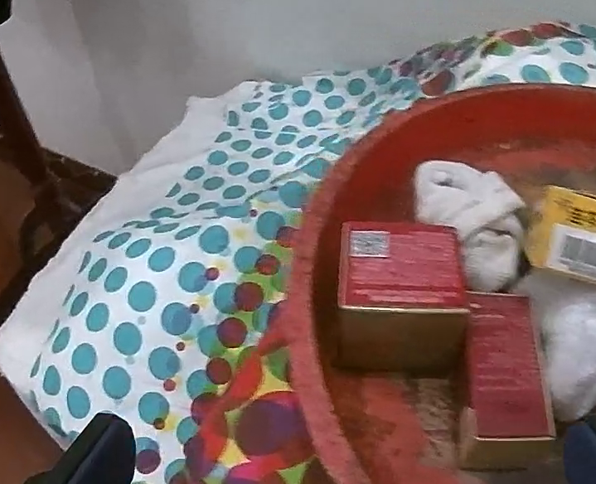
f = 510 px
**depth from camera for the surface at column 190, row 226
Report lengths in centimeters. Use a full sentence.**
Measured from the camera, the surface at column 190, row 226 is 42.7 cm away.

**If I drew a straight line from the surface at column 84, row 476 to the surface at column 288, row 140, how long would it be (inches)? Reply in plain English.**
Straight-line distance, the surface at column 84, row 476 to the surface at column 288, row 140: 20.4 in.

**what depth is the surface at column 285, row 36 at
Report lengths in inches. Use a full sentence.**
In camera coordinates, the surface at column 285, row 36 has a depth of 25.2 in.

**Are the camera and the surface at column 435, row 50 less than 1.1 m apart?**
yes

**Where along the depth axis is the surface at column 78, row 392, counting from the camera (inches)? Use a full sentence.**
From where the picture was taken, the surface at column 78, row 392 is about 14.2 in away.

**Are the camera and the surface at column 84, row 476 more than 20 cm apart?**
no

